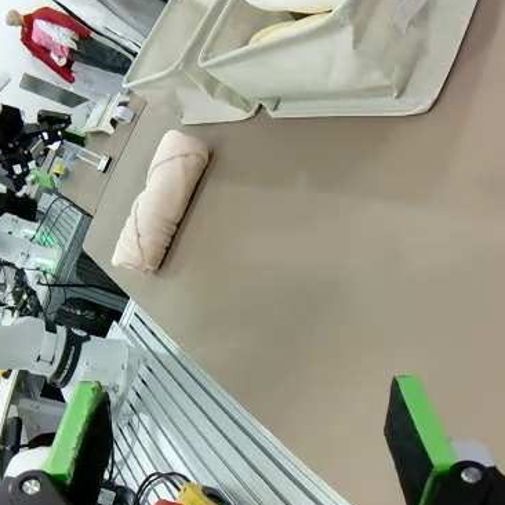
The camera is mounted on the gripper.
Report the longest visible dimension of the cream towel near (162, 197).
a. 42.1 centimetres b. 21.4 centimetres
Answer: b
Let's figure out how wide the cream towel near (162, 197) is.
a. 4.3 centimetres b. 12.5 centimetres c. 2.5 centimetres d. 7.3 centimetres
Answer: d
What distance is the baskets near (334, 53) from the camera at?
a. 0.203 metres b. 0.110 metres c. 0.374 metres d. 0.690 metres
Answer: c
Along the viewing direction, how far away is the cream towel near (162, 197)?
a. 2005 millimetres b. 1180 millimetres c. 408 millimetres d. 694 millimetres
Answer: d
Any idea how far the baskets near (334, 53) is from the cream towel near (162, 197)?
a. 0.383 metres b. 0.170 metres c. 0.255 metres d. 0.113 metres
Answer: a
